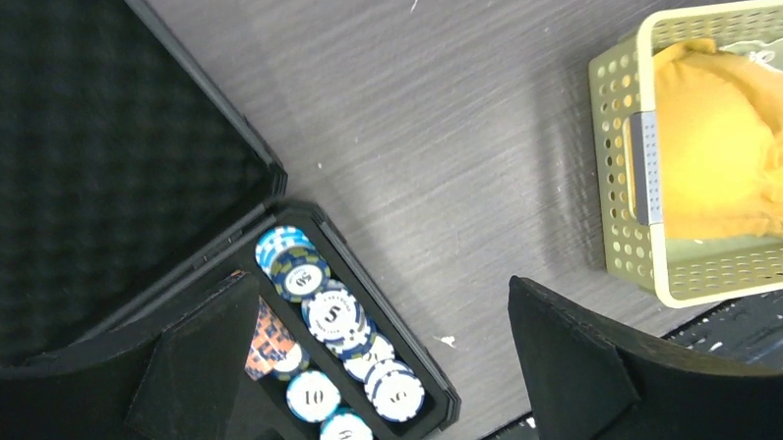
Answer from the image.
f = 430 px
what's the forward distance to the yellow cloth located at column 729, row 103 from the fingertips along the gripper's pointing direction
Options: 16 inches | 8 inches

8 inches

right shift needed to reach the yellow cloth?
Options: Yes | No

Yes

